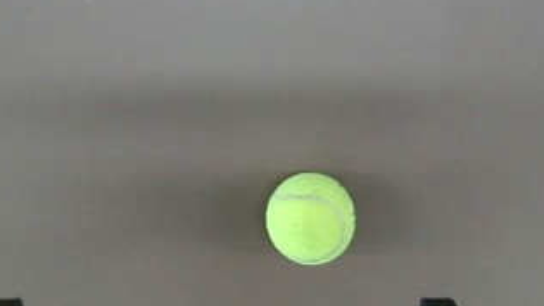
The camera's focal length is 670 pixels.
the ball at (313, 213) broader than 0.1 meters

no

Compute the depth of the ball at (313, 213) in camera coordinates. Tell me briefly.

Looking through the camera, the ball at (313, 213) is about 18.5 inches away.

